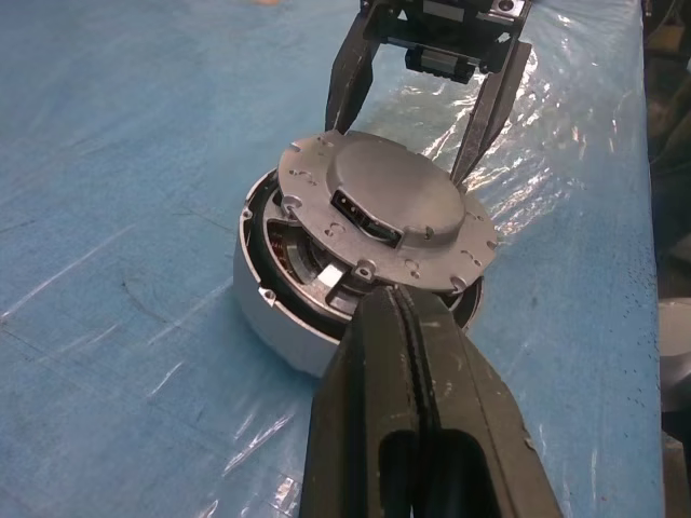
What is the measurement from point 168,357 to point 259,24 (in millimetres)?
321

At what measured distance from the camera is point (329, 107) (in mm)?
190

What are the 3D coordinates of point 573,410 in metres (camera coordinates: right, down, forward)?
(0.085, 0.055, 0.154)

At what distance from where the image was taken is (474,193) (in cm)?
23.4

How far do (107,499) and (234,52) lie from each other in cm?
30.7

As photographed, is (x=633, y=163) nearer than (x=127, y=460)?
No

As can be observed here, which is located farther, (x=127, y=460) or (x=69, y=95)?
(x=69, y=95)

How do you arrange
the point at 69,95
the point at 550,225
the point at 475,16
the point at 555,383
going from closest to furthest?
the point at 555,383, the point at 475,16, the point at 550,225, the point at 69,95

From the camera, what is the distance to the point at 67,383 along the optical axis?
14.3 cm

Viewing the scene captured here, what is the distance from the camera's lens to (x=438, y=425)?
0.191 ft

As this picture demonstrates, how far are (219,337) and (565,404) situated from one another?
132 mm

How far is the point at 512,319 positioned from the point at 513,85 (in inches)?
4.03

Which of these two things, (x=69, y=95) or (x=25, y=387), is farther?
(x=69, y=95)

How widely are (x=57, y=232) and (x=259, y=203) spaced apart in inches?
4.15

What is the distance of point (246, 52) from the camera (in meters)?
0.32

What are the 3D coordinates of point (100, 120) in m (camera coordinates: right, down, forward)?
(-0.144, -0.085, 0.246)

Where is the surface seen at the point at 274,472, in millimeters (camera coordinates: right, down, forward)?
(-22, 65, 131)

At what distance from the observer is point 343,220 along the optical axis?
13.7 centimetres

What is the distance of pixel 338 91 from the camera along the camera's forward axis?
7.47 inches

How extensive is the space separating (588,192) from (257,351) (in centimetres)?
21.5

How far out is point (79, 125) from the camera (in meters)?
0.24

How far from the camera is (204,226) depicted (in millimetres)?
198

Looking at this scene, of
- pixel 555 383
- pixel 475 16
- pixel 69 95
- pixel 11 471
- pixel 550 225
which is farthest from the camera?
pixel 69 95
